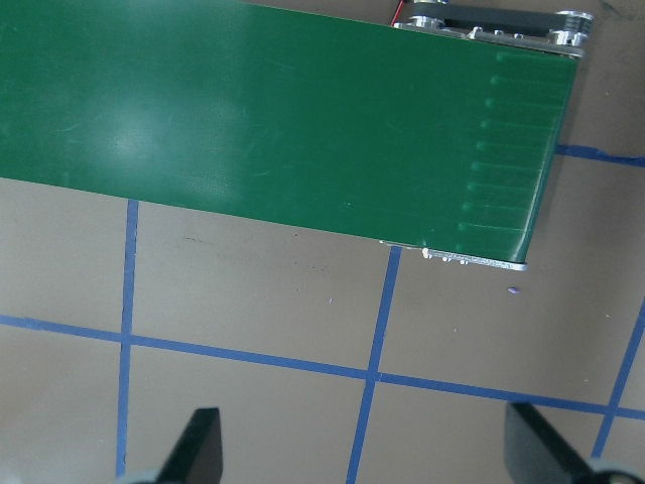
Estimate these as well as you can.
Which is nearer in depth, the spot at pixel column 239, row 122 or the spot at pixel column 292, row 421?

The spot at pixel column 239, row 122.

The belt at column 261, row 111 — depth?

334 mm.

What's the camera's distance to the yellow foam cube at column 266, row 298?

Not in view.

Which is closer to the camera if you compare the spot at pixel column 529, row 52 and the spot at pixel column 71, row 397?

The spot at pixel column 529, row 52.

